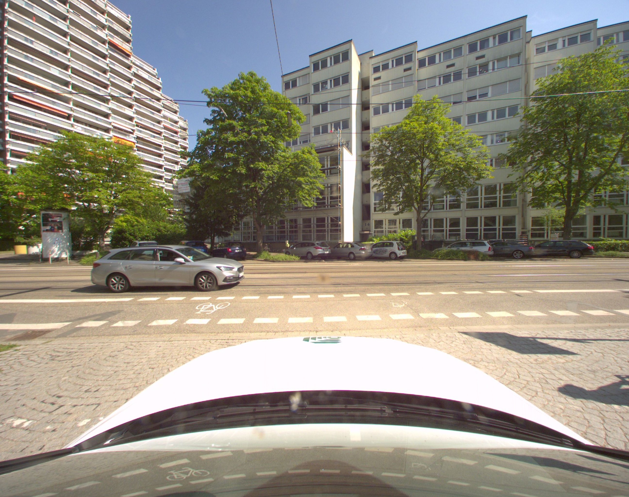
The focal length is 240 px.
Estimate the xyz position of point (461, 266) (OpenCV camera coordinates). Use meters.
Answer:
(7.74, 1.05, 12.78)

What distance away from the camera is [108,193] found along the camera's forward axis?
18.5 metres

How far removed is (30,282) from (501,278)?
18.5 meters

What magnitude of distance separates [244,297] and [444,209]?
30.0m

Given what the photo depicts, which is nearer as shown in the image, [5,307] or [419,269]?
[5,307]

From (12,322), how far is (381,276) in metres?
10.3

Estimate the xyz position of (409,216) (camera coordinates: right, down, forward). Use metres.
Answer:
(11.52, -3.84, 29.85)

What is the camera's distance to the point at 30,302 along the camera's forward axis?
634cm

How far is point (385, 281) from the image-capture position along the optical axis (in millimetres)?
8444

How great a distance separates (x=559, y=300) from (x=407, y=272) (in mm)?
5339

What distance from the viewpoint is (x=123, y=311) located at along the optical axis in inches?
217

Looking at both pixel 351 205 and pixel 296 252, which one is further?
pixel 351 205

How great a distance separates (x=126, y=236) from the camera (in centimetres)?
2340

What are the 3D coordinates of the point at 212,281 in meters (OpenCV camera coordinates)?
(-3.50, 1.13, 7.75)

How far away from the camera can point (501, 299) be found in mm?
5974

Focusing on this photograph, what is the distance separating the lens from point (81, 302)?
630cm

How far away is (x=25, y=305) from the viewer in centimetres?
611

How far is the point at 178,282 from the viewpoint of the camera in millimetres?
7402

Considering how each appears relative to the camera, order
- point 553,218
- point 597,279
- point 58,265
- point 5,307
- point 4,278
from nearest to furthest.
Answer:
point 5,307, point 597,279, point 4,278, point 58,265, point 553,218

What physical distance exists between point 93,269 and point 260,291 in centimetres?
519

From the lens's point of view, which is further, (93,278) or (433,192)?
(433,192)

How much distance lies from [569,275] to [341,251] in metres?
12.7

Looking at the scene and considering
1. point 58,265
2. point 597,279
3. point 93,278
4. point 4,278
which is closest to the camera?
point 93,278
